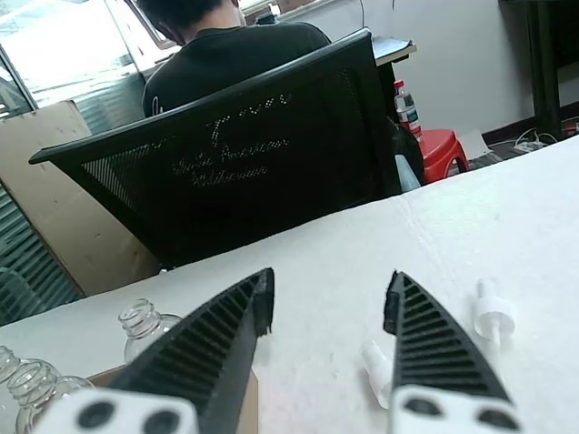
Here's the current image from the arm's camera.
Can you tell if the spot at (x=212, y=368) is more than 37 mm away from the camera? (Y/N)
Y.
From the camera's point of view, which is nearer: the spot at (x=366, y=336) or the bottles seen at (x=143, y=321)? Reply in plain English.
In the comparison between the spot at (x=366, y=336) and the bottles seen at (x=143, y=321), the closer to the camera is the bottles seen at (x=143, y=321).
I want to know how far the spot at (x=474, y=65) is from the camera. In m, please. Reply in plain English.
Measured from the camera, the spot at (x=474, y=65) is 2.267 m away.
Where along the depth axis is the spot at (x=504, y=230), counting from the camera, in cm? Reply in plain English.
From the lens, the spot at (x=504, y=230) is about 35.7 cm away.
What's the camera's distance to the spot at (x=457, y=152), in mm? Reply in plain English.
The spot at (x=457, y=152) is at a depth of 1555 mm.
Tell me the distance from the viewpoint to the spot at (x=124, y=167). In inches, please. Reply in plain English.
The z-distance from the camera to the spot at (x=124, y=167) is 22.1 in.
